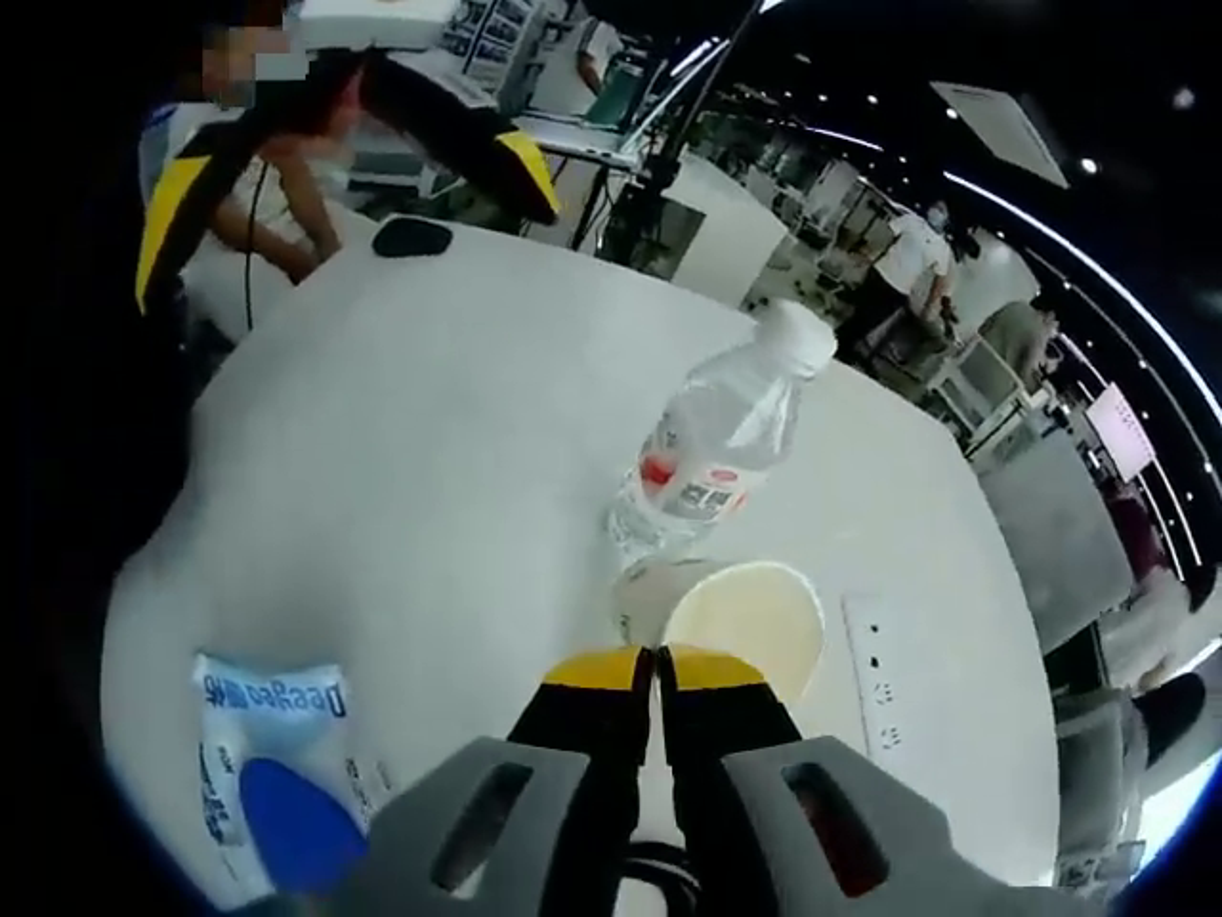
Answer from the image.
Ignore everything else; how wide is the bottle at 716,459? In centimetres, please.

About 6.0 cm

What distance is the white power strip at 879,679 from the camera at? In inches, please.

About 11.0 in

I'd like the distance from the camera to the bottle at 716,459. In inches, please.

About 7.2 in

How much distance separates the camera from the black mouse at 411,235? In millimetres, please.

About 379 mm

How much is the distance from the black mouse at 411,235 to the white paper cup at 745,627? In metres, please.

About 0.534 m

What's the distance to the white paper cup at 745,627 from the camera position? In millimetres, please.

About 125 mm

